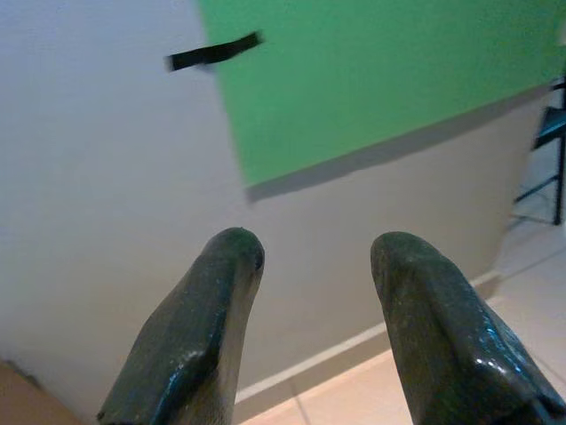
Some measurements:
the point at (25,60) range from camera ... 30.8 cm
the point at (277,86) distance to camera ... 40.8 cm
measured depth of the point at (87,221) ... 41.0 cm
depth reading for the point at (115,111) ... 35.8 cm
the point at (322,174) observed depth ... 51.1 cm
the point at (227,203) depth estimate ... 47.0 cm
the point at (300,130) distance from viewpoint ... 45.0 cm
